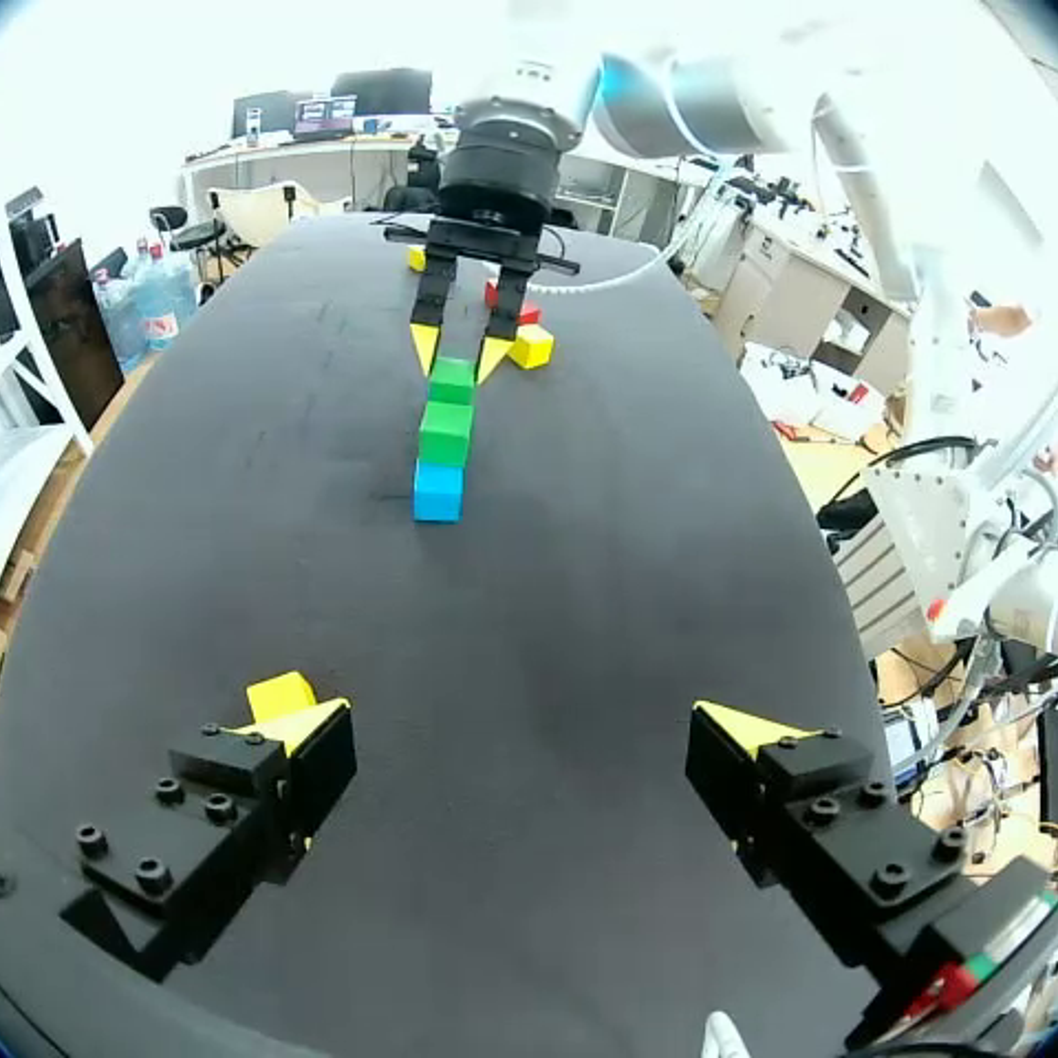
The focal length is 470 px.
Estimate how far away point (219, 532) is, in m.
0.275
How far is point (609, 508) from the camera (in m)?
0.343
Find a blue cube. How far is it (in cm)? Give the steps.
Position in the image: (437, 483)
Edge pixels: (437, 466), (437, 521)
Apparent size = 521 − 466 = 55 px
Real size ≈ 3.6 cm
Distance from the camera = focal length × real size ÷ apparent size = 470 × 3.6 ÷ 55 = 30.8 cm
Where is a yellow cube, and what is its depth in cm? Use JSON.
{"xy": [281, 695], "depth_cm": 20.0}
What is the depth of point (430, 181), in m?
1.809
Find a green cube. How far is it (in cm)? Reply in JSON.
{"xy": [446, 424], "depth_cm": 28.1}
